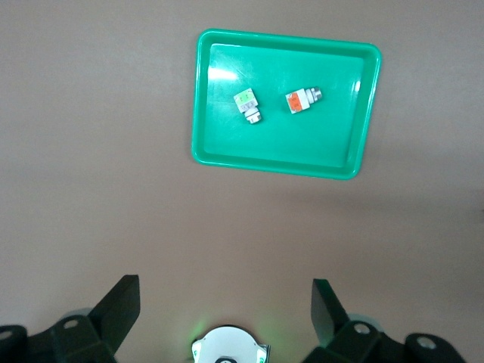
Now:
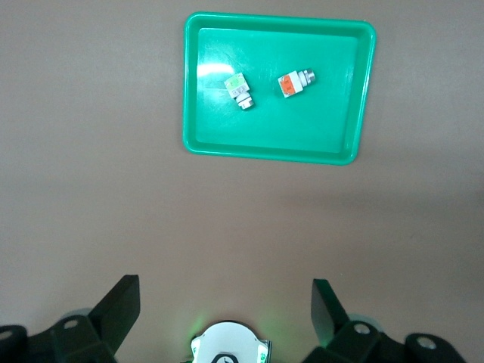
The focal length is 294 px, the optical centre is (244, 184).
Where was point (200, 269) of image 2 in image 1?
[203, 275]
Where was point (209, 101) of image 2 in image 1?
[218, 114]
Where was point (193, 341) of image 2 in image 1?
[193, 344]
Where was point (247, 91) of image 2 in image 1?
[256, 106]
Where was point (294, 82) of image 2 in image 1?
[301, 99]
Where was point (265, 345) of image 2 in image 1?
[264, 349]
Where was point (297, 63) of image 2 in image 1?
[305, 81]
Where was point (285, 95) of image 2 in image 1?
[292, 111]
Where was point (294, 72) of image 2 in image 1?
[302, 89]
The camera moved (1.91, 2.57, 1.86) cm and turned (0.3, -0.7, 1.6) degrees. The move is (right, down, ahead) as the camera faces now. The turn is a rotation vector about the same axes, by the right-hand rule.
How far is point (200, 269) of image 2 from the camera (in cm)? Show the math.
In image 1: (203, 275)
Lens distortion: small
With the camera's turn undone = (203, 275) rotated by (-0.3, 0.7, -1.6) degrees = (209, 278)
Parallax in x = 209 - 200 = 9 px, too small to triangulate
Depth ~ 67.0 cm
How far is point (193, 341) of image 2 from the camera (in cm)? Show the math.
In image 1: (193, 344)
Lens distortion: small
With the camera's turn undone = (193, 344) rotated by (-0.3, 0.7, -1.6) degrees = (201, 347)
Parallax in x = 201 - 193 = 8 px, too small to triangulate
Depth ~ 70.4 cm
